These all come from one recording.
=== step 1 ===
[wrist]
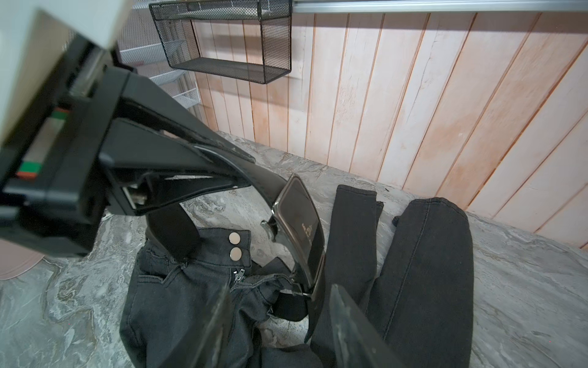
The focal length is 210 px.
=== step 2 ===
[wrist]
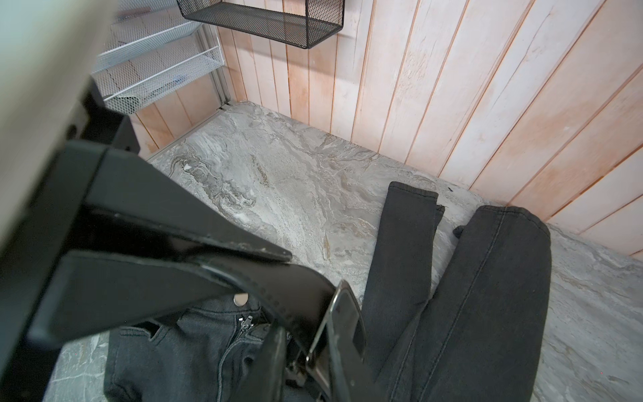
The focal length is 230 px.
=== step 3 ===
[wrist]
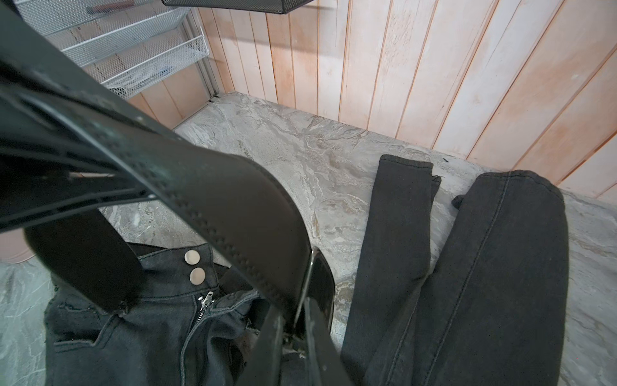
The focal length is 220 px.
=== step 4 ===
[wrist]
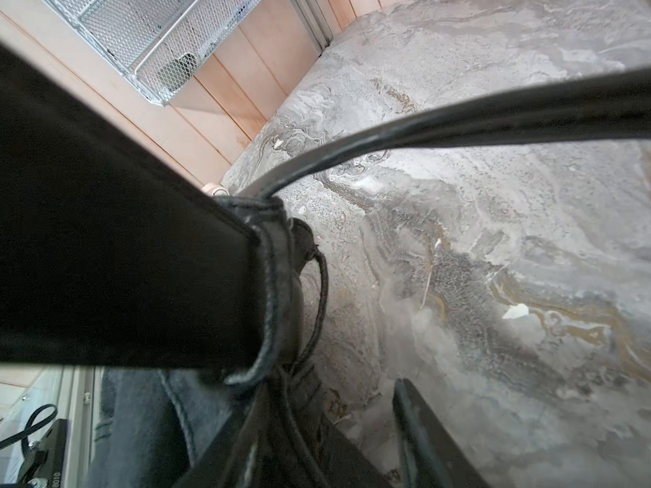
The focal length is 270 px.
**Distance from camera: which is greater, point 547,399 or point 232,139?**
Point 232,139

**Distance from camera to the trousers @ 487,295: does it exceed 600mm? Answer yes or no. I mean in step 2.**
No

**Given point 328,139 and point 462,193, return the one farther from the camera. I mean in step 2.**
Point 328,139

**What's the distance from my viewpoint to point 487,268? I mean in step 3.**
290mm

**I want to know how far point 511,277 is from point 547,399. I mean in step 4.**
57mm

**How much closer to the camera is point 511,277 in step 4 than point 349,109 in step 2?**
405mm

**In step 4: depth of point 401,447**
95mm

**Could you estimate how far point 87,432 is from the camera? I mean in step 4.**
351mm

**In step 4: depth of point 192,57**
437mm

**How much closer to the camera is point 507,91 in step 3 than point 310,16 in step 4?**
237mm

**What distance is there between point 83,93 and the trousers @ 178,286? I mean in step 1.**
281mm

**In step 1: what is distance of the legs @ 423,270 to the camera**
364mm

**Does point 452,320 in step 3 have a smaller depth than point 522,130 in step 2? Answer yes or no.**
Yes

